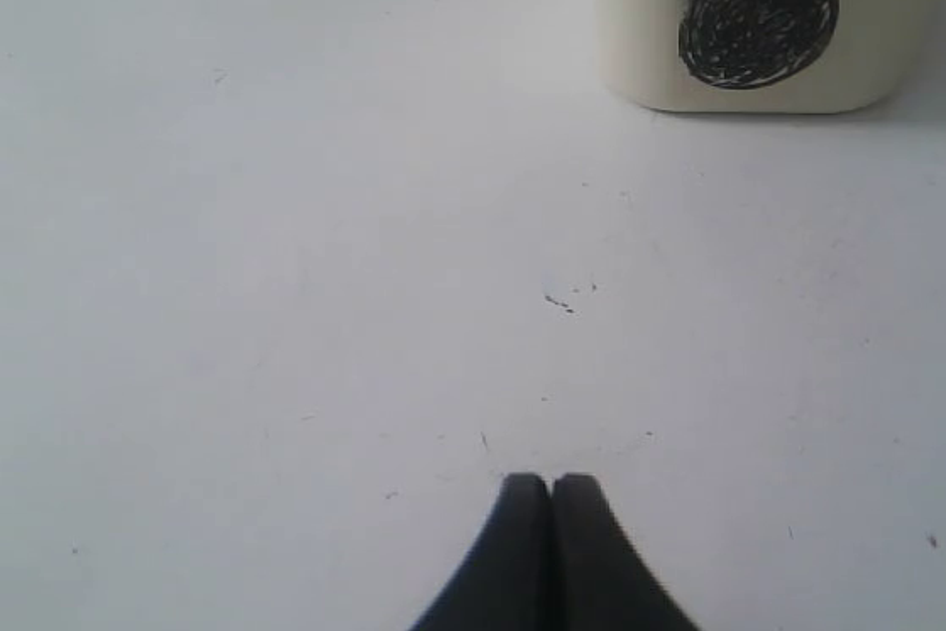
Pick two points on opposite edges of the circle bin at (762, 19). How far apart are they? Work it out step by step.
True span ~ 14.3 cm
Opposite edges: (599, 28), (924, 28)
Span in pixels = 924 - 599 = 325 px
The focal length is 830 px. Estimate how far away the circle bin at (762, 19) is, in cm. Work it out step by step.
Depth = focal length * true span / span in pixels = 830 * 14.3 / 325 = 36.5 cm
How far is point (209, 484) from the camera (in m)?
0.27
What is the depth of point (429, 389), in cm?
29.1
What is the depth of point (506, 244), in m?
0.34
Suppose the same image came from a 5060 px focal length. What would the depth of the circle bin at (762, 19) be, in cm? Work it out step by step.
Depth = focal length * true span / span in pixels = 5060 * 14.3 / 325 = 222.6 cm
